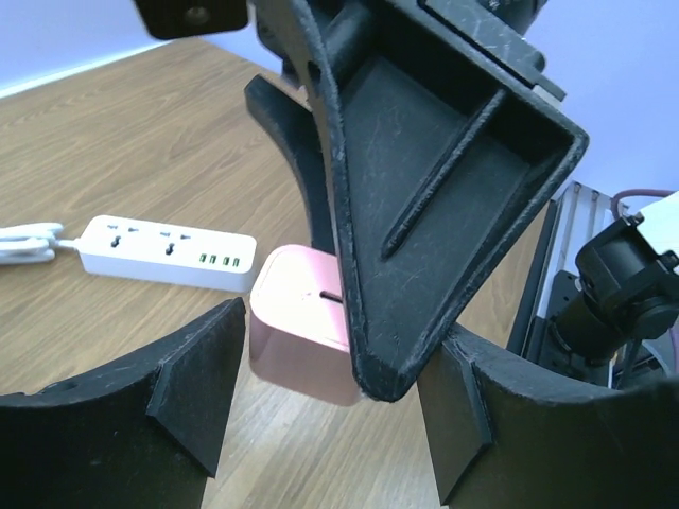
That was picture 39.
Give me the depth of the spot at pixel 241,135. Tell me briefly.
That's 23.2in.
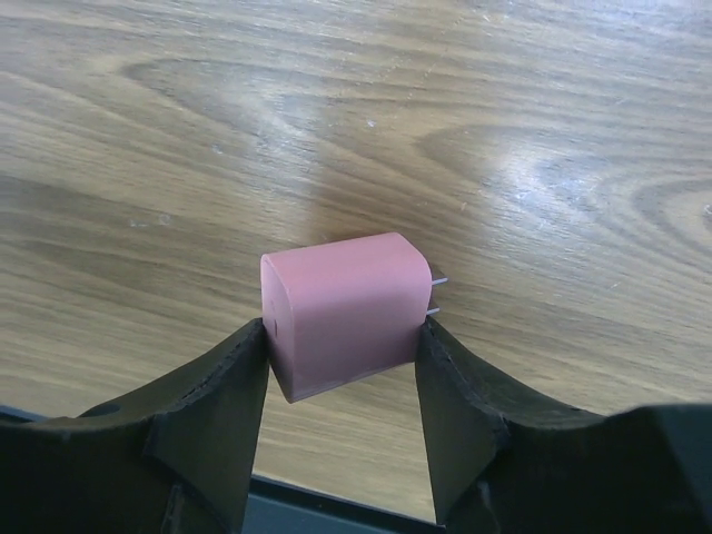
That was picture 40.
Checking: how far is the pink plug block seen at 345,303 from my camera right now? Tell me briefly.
That's 4.7in.
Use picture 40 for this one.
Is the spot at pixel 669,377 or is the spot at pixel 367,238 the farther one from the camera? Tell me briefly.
the spot at pixel 669,377
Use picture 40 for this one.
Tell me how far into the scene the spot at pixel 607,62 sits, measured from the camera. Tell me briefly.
Approximately 4.5in.
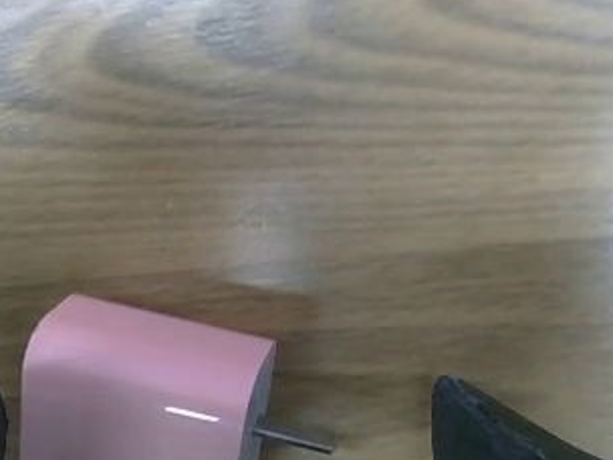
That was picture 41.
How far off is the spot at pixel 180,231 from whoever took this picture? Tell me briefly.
About 6.1in from the camera.
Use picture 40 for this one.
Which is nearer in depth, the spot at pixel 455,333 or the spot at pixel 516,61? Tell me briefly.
Going with the spot at pixel 516,61.
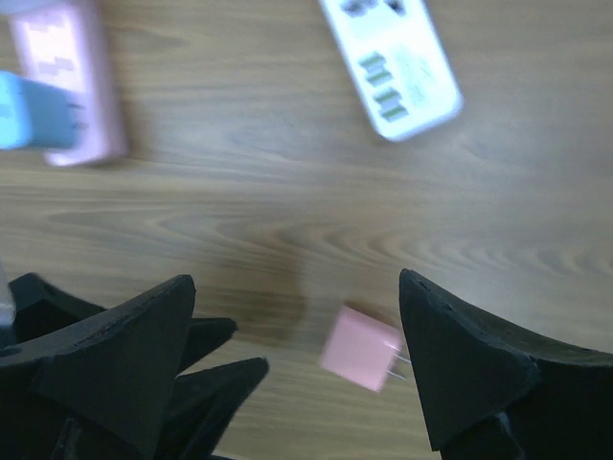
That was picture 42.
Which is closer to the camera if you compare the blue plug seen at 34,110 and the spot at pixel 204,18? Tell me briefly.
Going with the blue plug seen at 34,110.
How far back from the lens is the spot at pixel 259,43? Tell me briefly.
Around 10.0in.
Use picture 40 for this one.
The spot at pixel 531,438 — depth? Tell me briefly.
About 2.0in from the camera.
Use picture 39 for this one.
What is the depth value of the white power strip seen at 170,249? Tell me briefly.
The white power strip seen at 170,249 sits about 15.5in away.
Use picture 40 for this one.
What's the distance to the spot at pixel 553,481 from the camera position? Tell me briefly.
It's about 2.0in away.
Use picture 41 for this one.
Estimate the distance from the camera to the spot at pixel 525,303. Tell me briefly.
It's 5.8in away.
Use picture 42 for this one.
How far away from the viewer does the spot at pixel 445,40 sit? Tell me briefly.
Maybe 9.2in.
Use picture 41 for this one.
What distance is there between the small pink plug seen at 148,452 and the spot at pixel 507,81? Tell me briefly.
Looks like 3.5in.
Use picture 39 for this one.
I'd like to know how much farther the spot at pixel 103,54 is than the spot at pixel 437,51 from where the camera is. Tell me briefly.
The spot at pixel 103,54 is 22.4in farther back.
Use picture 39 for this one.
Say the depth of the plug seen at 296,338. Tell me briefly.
Maybe 4.1in.
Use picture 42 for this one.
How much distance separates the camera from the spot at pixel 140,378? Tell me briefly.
Roughly 4.0in.
